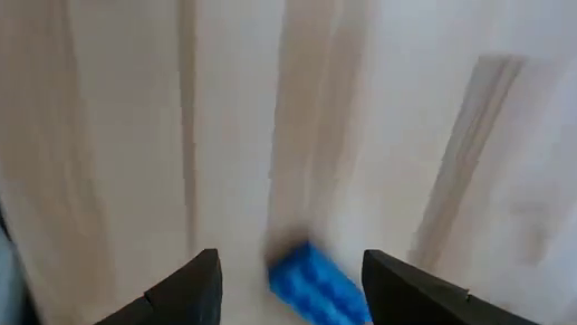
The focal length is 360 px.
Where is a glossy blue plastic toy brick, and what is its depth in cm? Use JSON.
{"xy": [310, 285], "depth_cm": 21.7}
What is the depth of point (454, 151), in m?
0.188
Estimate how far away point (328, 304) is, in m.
0.224
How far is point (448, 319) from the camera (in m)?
0.066
